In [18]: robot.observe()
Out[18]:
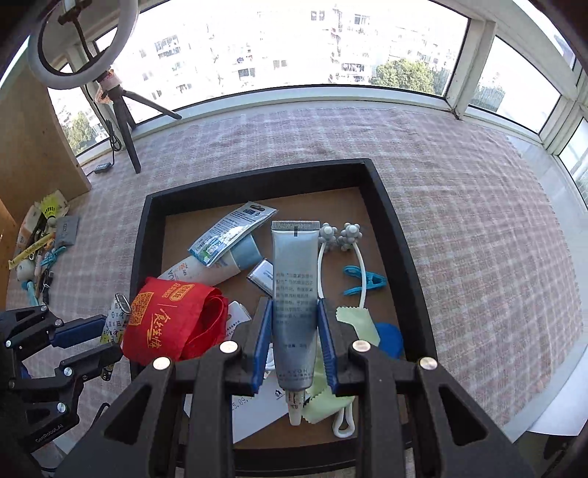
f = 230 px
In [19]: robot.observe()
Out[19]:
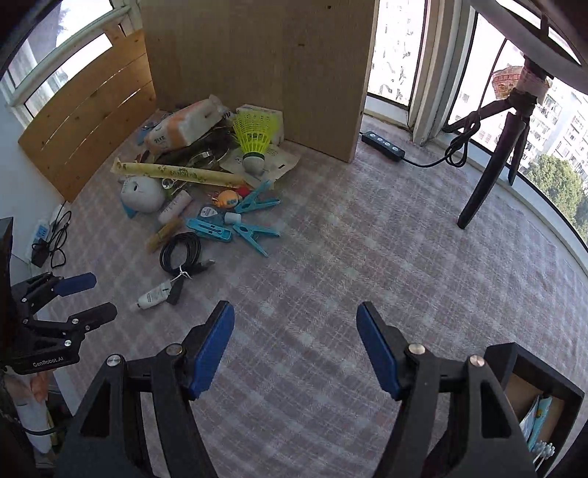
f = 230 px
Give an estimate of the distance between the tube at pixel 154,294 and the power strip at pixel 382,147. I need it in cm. Approx. 35.4 centimeters.
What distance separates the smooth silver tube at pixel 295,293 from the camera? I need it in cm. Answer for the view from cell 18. Approx. 12.0 centimeters.
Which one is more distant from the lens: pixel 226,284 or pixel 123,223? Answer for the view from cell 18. Pixel 123,223.
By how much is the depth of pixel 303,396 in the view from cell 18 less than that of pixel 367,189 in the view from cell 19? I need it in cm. 15.0 centimeters.
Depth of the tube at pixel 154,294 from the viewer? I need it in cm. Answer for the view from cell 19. Approx. 22.9 centimeters.
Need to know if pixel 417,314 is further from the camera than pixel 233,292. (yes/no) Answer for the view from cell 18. No.
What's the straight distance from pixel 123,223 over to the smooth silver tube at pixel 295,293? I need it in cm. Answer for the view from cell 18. Approx. 35.5 centimeters.
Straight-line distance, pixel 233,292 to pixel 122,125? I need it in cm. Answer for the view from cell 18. Approx. 37.7 centimeters.
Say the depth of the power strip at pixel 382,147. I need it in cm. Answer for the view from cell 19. Approx. 28.0 centimeters.
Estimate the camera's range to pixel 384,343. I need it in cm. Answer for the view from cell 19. Approx. 7.7 centimeters.
